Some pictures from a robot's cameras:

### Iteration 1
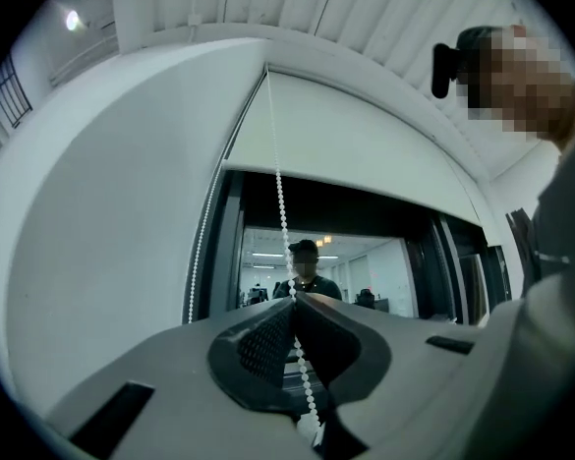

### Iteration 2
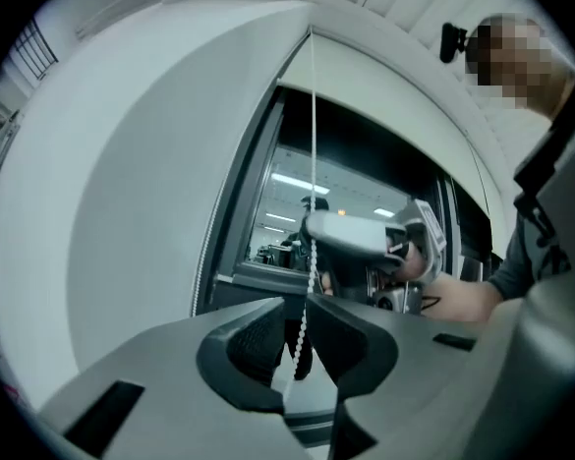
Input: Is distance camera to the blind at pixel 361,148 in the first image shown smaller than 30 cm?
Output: No
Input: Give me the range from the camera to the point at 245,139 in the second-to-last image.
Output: 33.3 cm
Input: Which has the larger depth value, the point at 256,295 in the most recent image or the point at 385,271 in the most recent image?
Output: The point at 256,295 in the most recent image
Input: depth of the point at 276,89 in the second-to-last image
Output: 51.5 cm
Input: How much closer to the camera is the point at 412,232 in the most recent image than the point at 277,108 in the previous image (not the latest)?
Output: 29.2 cm
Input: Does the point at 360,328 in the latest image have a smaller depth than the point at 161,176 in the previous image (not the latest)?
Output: Yes
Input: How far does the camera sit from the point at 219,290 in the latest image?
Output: 30.0 cm
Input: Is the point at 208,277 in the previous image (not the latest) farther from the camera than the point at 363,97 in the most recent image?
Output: No
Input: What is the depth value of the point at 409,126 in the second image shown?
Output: 42.4 cm
